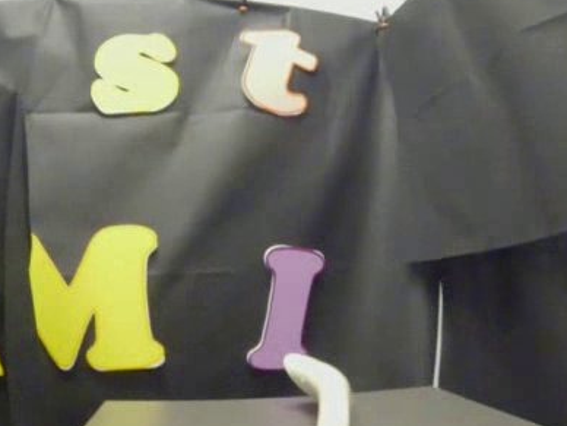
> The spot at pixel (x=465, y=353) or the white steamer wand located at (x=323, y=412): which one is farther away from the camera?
spot at pixel (x=465, y=353)
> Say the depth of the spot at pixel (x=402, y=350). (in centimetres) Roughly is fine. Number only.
94
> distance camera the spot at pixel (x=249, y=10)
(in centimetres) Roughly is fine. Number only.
108
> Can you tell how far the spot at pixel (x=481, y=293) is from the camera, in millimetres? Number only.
838
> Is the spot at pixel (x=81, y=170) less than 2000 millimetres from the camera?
yes
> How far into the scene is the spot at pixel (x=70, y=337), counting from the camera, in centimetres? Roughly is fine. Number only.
78
